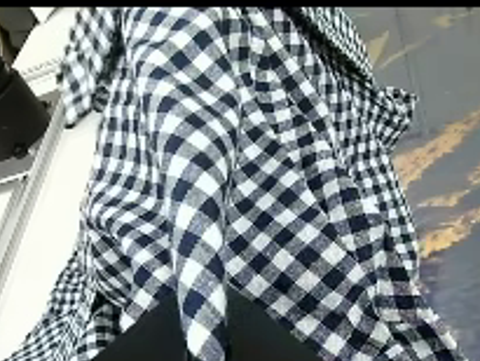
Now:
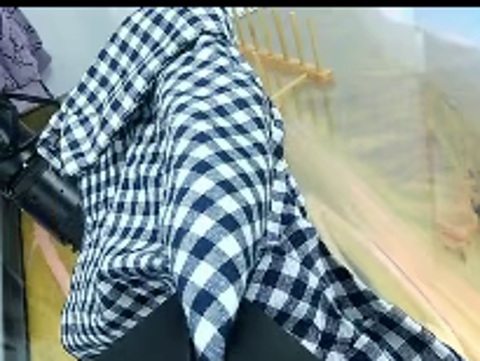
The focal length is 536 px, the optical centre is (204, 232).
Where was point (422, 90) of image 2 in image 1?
out of view
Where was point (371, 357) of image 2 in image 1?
moved
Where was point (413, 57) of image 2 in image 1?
out of view
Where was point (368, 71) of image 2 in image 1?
out of view
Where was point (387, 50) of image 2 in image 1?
out of view
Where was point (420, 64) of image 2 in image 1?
out of view
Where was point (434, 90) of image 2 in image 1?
out of view
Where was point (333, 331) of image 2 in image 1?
moved
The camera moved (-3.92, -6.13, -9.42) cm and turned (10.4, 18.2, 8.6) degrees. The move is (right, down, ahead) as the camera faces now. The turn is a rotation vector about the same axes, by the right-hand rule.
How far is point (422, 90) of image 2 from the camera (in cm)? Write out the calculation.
Match in image 1: out of view, so can't triangulate
Estimated depth ≈ 76.2 cm
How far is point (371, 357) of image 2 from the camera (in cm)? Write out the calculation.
Match in image 1: it moved, so can't triangulate
Estimated depth ≈ 15.1 cm
